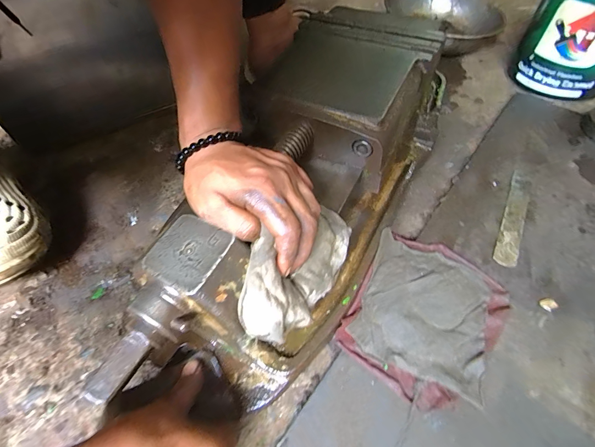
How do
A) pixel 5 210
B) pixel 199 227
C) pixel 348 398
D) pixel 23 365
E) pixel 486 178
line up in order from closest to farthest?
pixel 199 227
pixel 348 398
pixel 23 365
pixel 5 210
pixel 486 178

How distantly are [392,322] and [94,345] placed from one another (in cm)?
30.6

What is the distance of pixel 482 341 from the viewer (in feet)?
0.99

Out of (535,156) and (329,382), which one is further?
(535,156)

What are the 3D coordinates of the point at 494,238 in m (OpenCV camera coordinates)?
(0.234, 0.018, 0.374)

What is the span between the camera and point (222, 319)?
8.99 inches

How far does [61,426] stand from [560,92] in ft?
2.74

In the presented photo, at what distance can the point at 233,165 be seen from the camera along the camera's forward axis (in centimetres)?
24.1

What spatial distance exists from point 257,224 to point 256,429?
0.606ft

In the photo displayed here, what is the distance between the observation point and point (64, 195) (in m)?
0.49

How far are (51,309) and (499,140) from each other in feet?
2.11

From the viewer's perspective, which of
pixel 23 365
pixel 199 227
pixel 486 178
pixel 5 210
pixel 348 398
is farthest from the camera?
pixel 486 178

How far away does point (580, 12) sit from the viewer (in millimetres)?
484

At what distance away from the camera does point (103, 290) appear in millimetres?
363

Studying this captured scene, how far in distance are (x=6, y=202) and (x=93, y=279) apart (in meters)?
0.13

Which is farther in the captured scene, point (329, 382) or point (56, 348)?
point (56, 348)

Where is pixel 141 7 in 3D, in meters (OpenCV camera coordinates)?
(-0.222, -0.306, 0.446)

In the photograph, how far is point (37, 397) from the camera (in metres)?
0.30

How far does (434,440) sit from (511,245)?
230mm

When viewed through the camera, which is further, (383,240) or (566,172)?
(566,172)

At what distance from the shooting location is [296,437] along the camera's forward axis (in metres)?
0.26

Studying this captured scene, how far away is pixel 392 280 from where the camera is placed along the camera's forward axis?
0.34 metres

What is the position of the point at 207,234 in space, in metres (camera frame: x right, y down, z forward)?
(-0.070, 0.008, 0.244)
